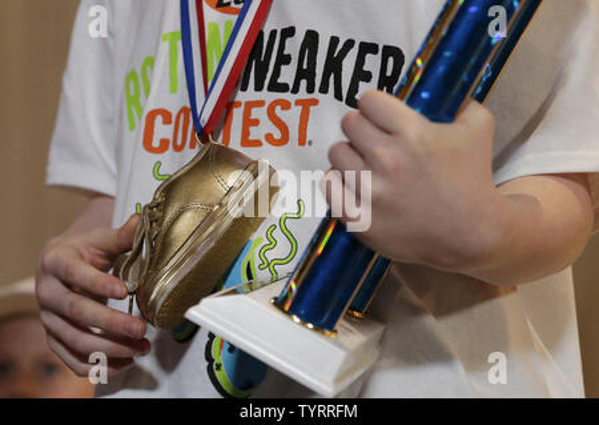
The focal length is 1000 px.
distance from camera to the gold sneaker?
A: 0.598 meters
B: 0.336 meters
Answer: A
For the white marble trophy base and the spot at pixel x=442, y=284, whose distance to the camera is larger?
A: the white marble trophy base
B: the spot at pixel x=442, y=284
Answer: B
The spot at pixel x=216, y=173 is how far from the camera?
A: 0.613 meters
B: 1.193 meters
Answer: A
